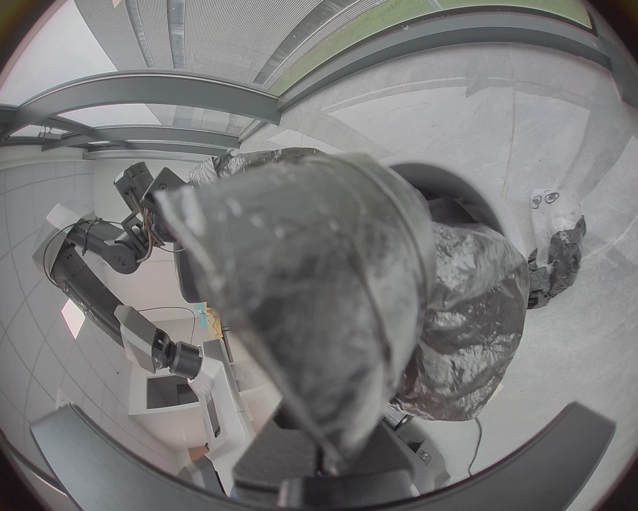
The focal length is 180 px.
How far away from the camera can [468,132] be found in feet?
0.78

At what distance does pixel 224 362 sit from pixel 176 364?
11.5cm

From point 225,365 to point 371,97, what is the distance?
2.577 ft

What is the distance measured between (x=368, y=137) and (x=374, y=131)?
26 mm

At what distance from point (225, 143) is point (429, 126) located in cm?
210.2

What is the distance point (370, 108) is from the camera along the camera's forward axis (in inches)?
16.46

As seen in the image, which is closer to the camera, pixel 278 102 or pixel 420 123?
pixel 420 123

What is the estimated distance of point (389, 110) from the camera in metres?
0.37

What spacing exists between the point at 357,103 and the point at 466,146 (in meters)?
0.37

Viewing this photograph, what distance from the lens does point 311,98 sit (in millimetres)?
650

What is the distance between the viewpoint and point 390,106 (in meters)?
0.37

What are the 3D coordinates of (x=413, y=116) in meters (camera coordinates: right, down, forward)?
(0.213, -0.316, 0.324)

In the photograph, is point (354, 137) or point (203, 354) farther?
point (354, 137)

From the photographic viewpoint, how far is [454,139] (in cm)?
26.3

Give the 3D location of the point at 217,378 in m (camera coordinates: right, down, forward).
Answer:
(-0.225, 0.267, 0.320)

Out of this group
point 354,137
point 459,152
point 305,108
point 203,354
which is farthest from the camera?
point 305,108

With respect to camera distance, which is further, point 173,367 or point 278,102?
point 278,102

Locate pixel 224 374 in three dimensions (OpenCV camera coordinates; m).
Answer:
(-0.206, 0.255, 0.322)

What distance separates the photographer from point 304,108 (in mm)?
699

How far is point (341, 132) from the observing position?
52.3 centimetres

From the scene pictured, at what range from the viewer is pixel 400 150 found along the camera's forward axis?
1.198 feet

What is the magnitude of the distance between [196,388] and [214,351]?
10.4cm

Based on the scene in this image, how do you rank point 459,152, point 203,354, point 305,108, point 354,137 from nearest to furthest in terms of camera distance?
1. point 459,152
2. point 203,354
3. point 354,137
4. point 305,108
